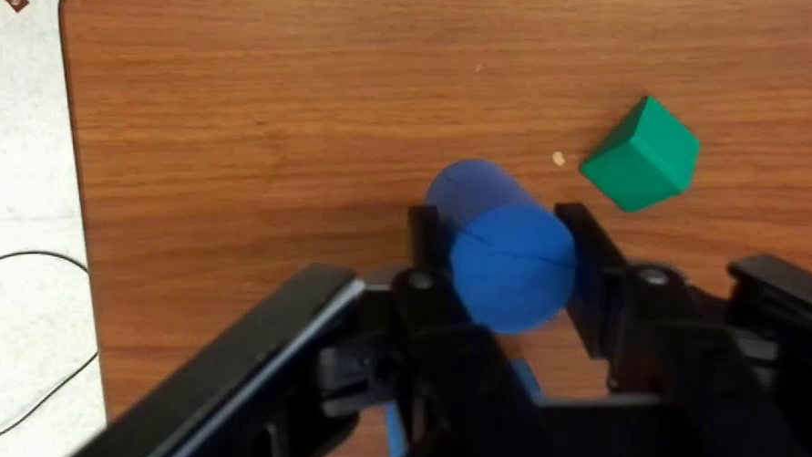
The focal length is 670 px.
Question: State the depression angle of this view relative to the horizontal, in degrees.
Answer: 74

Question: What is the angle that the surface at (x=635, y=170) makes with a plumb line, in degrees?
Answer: 43

